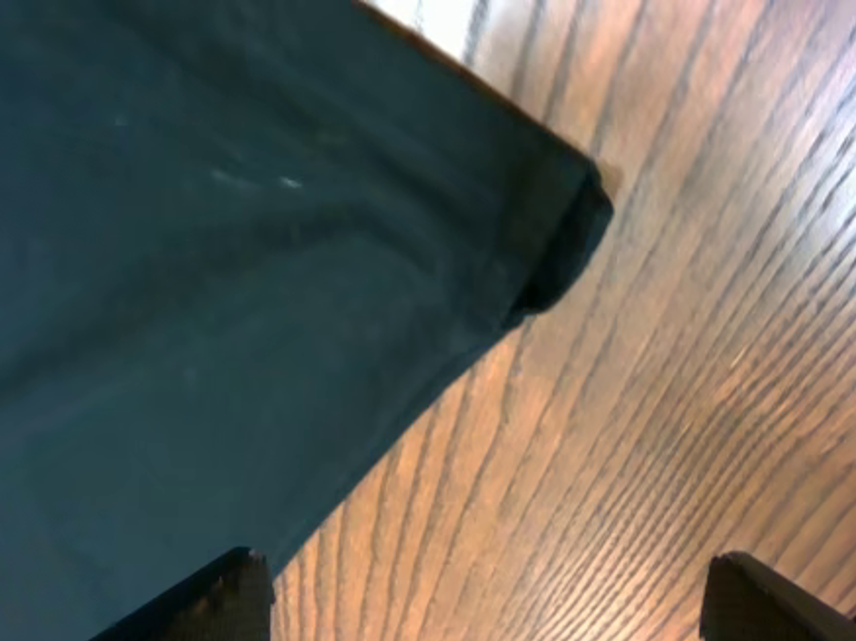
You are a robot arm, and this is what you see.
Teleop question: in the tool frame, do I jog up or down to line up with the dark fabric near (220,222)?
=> Move the gripper up.
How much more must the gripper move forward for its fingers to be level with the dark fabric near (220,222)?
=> That'd be 9.3 cm.
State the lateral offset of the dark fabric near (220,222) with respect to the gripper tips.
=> From here, 7.0 cm to the left.
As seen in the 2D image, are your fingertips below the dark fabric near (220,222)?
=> Yes.
